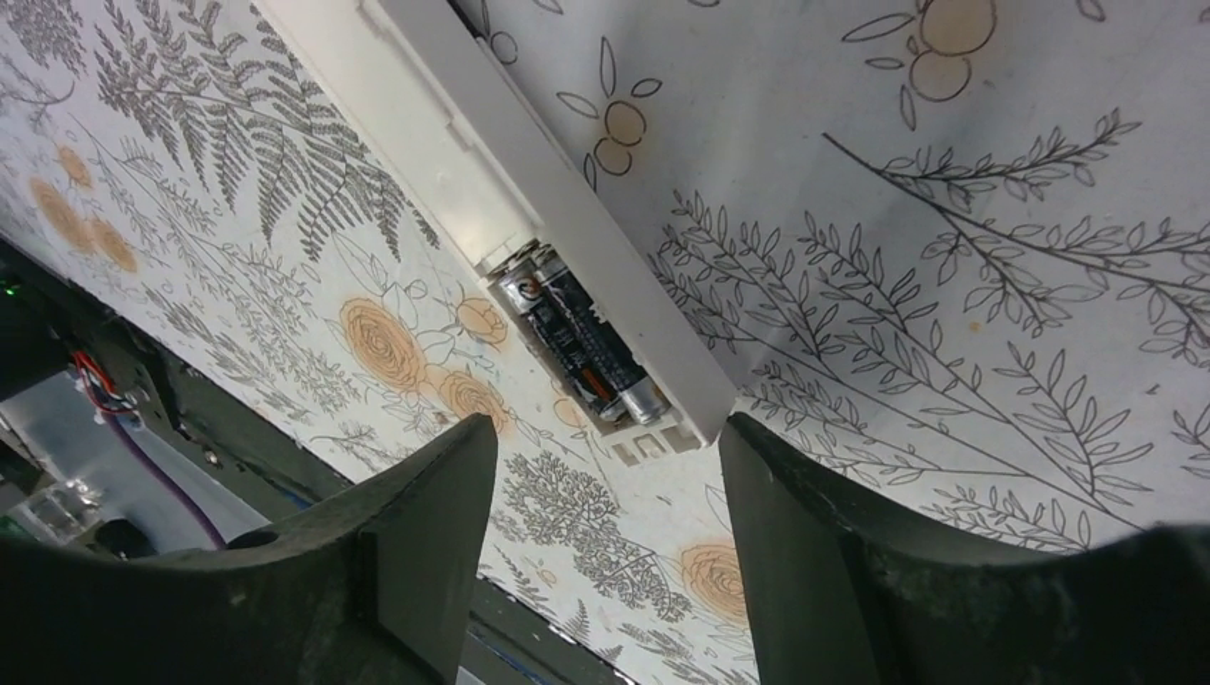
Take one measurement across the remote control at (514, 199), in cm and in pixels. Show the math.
Physical size ~ 3.1 cm
Endpoints: (455, 246), (568, 159)
Size in the image = sqrt((568 - 455)**2 + (246 - 159)**2) = 143 px
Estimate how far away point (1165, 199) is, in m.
0.09
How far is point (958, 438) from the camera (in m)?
0.13
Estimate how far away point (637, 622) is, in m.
0.24
